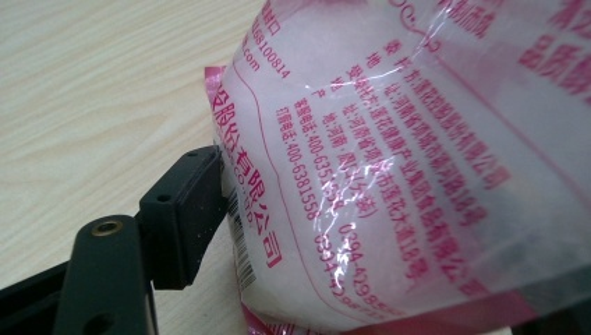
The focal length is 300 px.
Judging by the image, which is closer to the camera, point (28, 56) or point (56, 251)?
point (56, 251)

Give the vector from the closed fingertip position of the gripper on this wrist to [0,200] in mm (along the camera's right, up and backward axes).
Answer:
(-139, -12, -20)

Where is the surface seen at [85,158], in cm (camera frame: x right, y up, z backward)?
(-10.0, 0.5, -14.4)

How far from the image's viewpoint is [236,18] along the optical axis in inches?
8.06

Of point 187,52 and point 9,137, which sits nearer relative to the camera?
point 9,137

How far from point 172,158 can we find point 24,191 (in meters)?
0.07

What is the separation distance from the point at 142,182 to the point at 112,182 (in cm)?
1.4

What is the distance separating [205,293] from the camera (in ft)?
0.37

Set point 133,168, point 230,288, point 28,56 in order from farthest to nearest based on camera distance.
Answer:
point 28,56 > point 133,168 > point 230,288

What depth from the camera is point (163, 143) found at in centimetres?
14.9

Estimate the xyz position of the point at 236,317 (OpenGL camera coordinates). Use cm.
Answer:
(-2.1, -5.3, -10.8)

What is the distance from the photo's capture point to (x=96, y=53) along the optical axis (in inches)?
7.28

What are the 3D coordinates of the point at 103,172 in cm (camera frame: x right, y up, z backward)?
(-8.9, -0.2, -14.0)

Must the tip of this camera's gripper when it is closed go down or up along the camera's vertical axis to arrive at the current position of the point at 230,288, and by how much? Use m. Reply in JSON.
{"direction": "down", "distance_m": 0.043}

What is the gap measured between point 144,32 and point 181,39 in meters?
0.03

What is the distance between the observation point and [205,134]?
0.15m

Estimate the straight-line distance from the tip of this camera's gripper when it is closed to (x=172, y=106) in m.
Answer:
0.10

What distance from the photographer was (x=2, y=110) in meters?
0.16

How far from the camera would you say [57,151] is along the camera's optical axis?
14.6cm

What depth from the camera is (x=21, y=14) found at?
206 mm

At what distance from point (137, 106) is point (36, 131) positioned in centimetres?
5.0

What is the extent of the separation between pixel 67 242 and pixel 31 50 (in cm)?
14.0

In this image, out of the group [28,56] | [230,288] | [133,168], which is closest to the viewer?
[230,288]

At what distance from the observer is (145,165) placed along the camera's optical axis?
142mm

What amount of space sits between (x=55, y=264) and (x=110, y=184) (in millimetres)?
37

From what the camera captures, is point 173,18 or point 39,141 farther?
point 173,18
